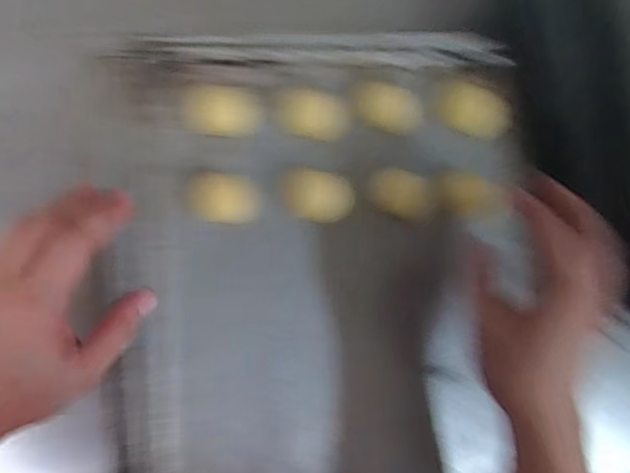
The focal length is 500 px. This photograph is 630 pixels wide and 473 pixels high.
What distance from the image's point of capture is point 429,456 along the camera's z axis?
42.9 centimetres

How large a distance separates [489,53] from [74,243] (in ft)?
1.248

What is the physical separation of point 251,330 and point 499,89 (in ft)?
0.984

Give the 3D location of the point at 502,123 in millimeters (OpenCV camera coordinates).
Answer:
(162, -98, 446)

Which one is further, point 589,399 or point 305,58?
point 589,399

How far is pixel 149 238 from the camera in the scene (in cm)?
38.7

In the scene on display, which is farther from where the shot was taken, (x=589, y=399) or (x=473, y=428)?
(x=589, y=399)

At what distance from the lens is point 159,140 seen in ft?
1.316

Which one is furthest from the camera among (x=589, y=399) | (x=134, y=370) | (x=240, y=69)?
(x=589, y=399)

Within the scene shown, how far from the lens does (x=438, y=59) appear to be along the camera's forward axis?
449 mm

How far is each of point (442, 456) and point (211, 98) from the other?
353 millimetres

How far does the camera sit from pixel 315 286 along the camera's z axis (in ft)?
1.335

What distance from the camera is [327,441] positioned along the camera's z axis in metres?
0.392

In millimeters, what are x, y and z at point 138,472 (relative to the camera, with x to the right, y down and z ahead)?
(-133, 177, 367)

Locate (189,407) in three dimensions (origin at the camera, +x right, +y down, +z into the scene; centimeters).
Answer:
(-9.8, 13.4, 38.5)

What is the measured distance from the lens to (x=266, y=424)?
393mm

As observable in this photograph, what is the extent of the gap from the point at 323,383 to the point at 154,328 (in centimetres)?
14.1

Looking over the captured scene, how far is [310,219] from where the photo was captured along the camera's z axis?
15.99 inches

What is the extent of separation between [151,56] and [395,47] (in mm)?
210

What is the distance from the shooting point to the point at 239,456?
38.6 centimetres

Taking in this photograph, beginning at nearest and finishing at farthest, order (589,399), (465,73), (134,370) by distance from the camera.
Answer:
1. (134,370)
2. (465,73)
3. (589,399)

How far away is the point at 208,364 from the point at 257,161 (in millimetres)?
167
